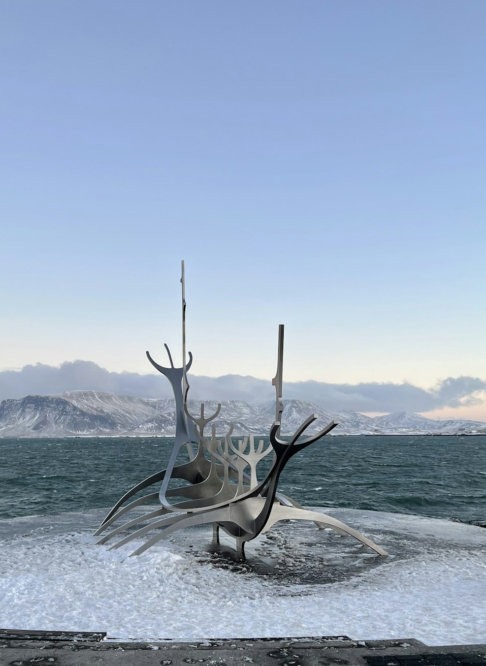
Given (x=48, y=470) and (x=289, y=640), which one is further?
(x=48, y=470)

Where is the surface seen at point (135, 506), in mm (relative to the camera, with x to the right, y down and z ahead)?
(-2682, 4327, 14055)

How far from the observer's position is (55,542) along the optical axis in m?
12.9

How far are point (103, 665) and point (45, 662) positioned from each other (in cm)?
61

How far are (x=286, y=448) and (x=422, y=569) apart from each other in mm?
3672

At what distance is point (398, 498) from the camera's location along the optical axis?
2615 centimetres

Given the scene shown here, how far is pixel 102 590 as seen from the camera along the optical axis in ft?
30.7

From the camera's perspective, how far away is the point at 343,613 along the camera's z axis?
26.7 ft

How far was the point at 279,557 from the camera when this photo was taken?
11.8m

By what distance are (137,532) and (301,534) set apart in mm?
4479

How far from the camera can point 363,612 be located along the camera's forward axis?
819 centimetres

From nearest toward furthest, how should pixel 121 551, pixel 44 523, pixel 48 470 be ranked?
1. pixel 121 551
2. pixel 44 523
3. pixel 48 470

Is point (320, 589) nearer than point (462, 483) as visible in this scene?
Yes

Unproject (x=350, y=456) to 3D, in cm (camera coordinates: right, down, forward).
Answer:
(1341, 1552, 7054)

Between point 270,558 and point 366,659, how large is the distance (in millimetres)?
6059

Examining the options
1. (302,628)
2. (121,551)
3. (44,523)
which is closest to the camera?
(302,628)

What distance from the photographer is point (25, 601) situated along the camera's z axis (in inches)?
345

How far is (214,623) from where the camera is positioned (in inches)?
304

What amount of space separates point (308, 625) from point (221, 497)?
4747mm

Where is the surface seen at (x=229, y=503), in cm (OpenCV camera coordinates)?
(-27, 344, 1138)

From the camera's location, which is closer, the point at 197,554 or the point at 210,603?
the point at 210,603

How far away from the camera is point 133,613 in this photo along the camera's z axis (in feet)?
27.1

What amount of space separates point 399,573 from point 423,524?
5791 millimetres
